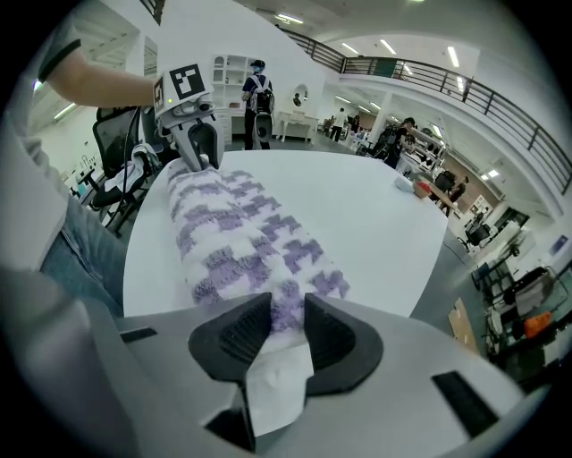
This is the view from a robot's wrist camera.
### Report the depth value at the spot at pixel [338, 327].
0.064 meters

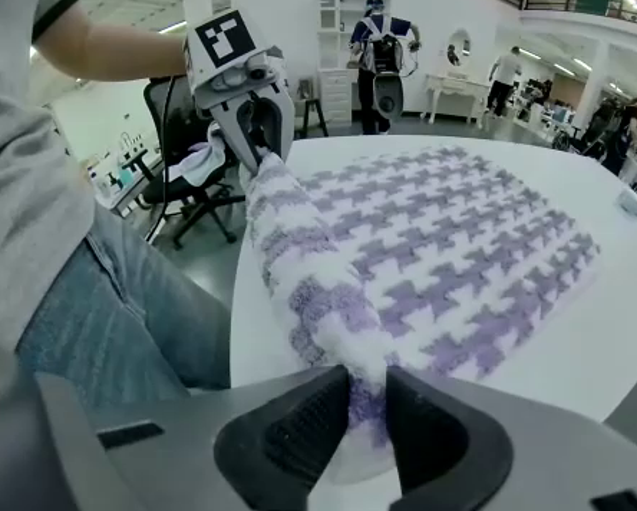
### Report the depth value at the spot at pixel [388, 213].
0.261 meters

